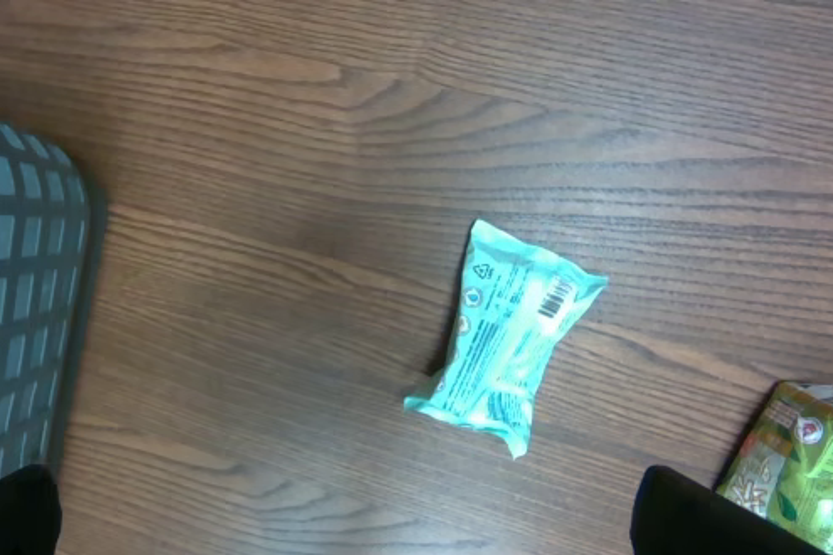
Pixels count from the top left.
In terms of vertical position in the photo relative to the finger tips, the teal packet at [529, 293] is further up.
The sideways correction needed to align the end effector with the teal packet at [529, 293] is 5 inches right.
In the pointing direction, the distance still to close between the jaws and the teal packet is 9 inches.
